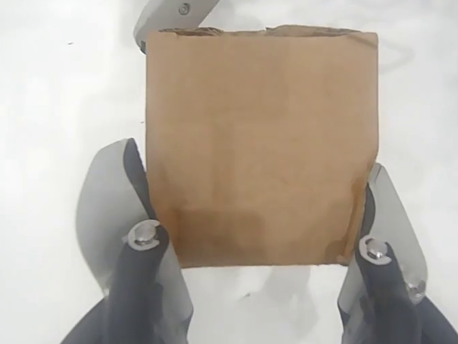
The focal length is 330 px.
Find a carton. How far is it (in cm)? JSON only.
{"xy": [261, 137], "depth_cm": 11.7}
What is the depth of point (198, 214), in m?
0.12
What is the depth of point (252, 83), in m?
0.12
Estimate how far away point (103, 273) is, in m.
0.08
